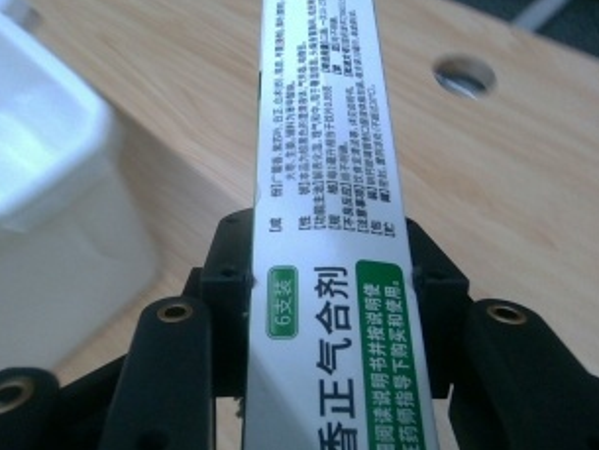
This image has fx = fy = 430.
I need the actual distance from pixel (323, 85) to pixel (387, 378), not the on-screen one. Answer in centimeters.
Answer:
6.2 centimetres.
Quick one: depth of the box @ (328, 246) (centimeters)?
Answer:
7.7 centimetres.
Guess how far pixel (391, 226) is from the lens. Answer in centimeters.
Answer:
8.0 centimetres.
